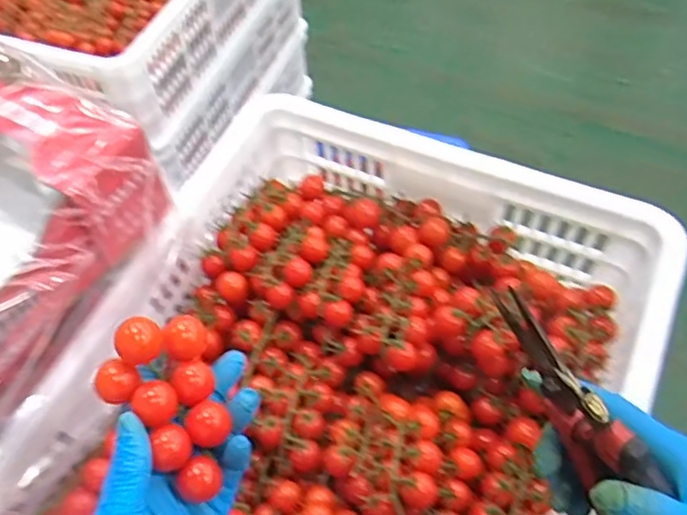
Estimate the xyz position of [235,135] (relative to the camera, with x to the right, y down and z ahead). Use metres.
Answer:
(-0.108, -0.121, 0.599)

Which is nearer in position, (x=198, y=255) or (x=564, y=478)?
(x=564, y=478)

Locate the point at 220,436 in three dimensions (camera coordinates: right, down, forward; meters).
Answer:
(-0.066, 0.096, 0.321)

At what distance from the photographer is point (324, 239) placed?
22.98 inches

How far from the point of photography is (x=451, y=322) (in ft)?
1.656

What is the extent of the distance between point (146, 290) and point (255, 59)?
0.822m

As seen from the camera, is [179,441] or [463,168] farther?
[463,168]

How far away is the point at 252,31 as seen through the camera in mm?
1181

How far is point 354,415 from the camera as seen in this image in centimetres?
51.7

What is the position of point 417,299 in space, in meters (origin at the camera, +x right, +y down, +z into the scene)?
(0.064, 0.037, 0.531)

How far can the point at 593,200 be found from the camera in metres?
0.517

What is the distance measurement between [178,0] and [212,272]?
0.545 m

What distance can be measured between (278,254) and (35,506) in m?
0.297

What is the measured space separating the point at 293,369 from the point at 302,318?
4.9cm

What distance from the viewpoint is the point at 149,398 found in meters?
0.309

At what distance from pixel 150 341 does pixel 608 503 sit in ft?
0.784

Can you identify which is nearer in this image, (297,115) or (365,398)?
(365,398)

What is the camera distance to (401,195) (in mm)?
620

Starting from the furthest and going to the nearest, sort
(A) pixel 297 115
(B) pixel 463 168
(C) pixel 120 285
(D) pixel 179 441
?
(A) pixel 297 115
(B) pixel 463 168
(C) pixel 120 285
(D) pixel 179 441

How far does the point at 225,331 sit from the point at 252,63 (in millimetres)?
808

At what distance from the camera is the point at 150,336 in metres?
0.314

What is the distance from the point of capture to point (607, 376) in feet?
1.642

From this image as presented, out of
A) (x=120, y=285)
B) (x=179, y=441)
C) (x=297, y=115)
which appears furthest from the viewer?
(x=297, y=115)
